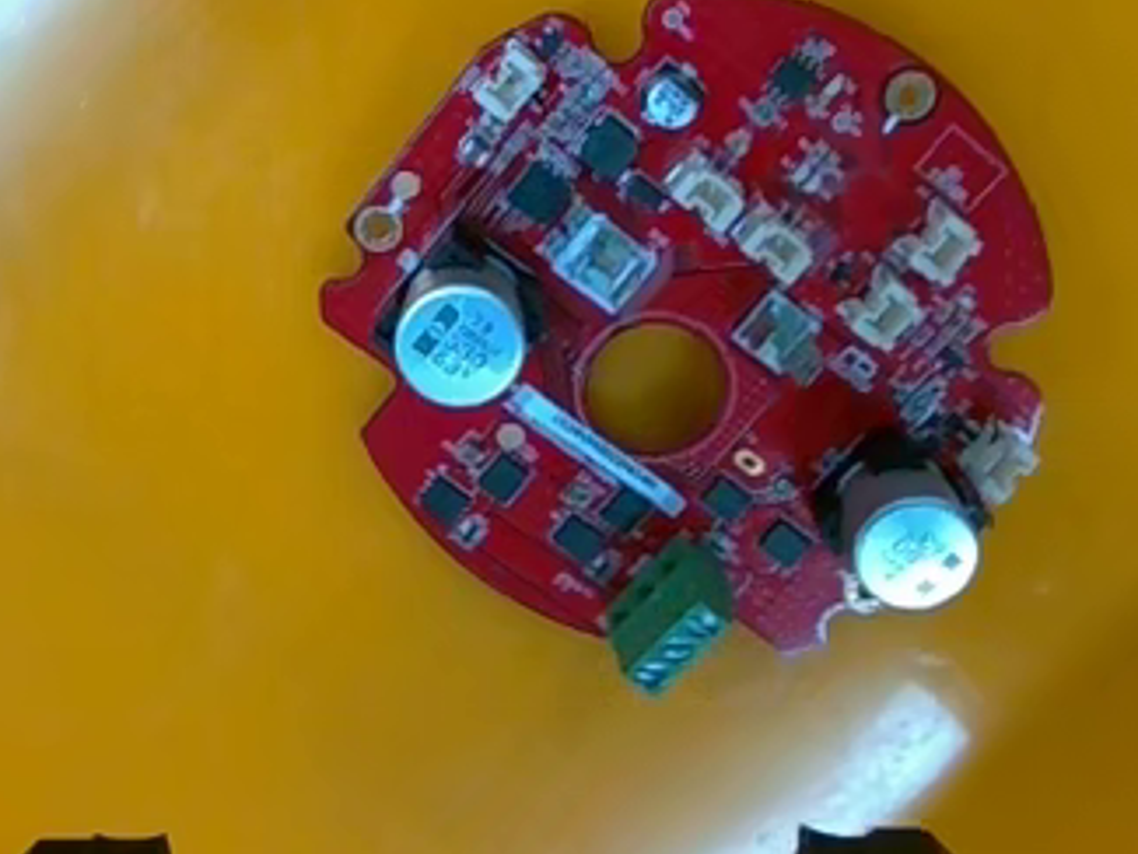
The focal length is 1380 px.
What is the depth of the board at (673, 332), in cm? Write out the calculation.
Actual span ≈ 9.2 cm
Endpoints: (362, 437), (1033, 213)
Span in pixels = √((1033 - 362)² + (437 - 213)²) = 707 px
Distance from the camera = focal length · actual span / span in pixels = 1380 · 9.2 / 707 = 18.0 cm
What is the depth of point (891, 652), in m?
0.199
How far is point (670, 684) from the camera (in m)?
0.197
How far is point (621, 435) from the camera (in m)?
0.187
